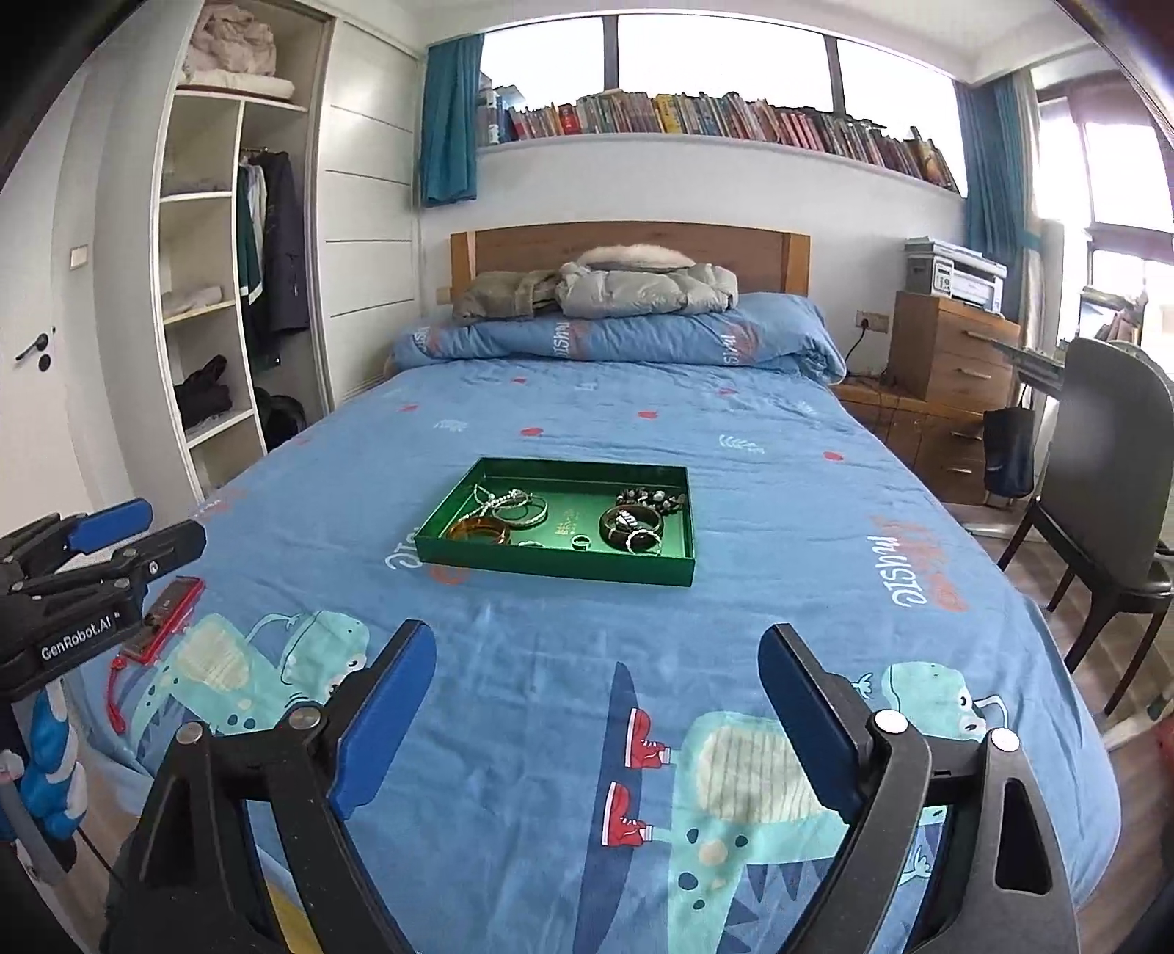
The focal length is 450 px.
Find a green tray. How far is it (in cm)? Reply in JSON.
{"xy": [577, 488], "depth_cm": 62.6}
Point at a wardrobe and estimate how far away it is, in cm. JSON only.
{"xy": [352, 220], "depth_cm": 134.4}
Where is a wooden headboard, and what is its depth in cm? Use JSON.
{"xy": [768, 260], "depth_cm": 157.6}
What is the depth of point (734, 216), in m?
1.56
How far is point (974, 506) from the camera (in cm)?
152.8
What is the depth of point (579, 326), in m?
1.40
